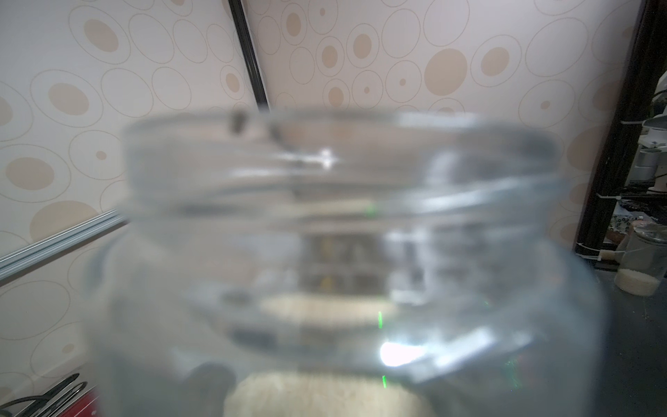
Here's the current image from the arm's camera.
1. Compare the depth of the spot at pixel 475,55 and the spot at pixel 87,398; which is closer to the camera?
the spot at pixel 87,398
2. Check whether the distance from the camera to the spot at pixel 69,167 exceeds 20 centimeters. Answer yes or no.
yes
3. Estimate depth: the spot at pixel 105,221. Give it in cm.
53.2 centimeters
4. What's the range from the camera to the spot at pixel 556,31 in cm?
50.0 centimeters
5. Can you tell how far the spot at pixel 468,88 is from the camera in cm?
62.0 centimeters
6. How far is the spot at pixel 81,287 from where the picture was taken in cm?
52.3 centimeters
